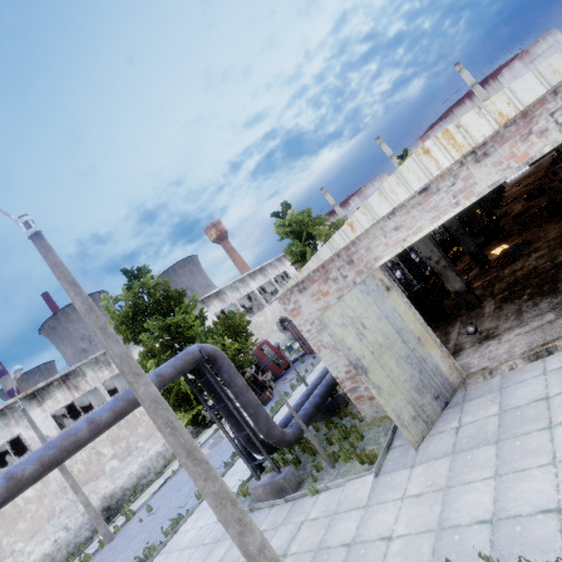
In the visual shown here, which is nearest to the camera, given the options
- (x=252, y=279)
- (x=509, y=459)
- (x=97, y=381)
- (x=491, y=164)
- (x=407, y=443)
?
(x=509, y=459)

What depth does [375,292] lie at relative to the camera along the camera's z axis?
10.9m

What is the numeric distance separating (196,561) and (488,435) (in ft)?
30.9

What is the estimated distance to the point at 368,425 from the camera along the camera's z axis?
1290cm

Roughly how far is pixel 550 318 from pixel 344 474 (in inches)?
277

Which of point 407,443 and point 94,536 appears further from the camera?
point 94,536

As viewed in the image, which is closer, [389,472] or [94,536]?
[389,472]

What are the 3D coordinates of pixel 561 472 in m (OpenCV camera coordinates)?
(4.41, 3.03, 6.56)

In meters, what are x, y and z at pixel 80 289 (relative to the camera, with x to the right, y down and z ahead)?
(-3.74, 0.16, 7.29)

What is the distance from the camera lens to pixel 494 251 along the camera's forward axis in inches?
885

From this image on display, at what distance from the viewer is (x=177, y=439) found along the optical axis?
7009 millimetres

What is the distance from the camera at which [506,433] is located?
27.1 feet

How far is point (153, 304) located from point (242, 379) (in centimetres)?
439

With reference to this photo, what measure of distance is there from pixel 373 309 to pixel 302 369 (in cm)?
1934

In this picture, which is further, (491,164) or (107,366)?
(107,366)

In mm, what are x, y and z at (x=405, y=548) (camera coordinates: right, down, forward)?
(2181, 4731, 7162)

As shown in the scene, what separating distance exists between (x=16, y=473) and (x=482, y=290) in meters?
17.3

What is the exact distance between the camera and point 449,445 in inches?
359

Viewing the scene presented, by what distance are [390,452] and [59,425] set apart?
27.2m

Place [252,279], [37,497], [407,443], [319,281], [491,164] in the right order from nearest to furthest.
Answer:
[491,164] → [407,443] → [319,281] → [37,497] → [252,279]

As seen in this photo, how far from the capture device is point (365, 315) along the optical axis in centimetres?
1045

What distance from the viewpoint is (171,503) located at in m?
19.8

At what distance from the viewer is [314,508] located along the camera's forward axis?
410 inches
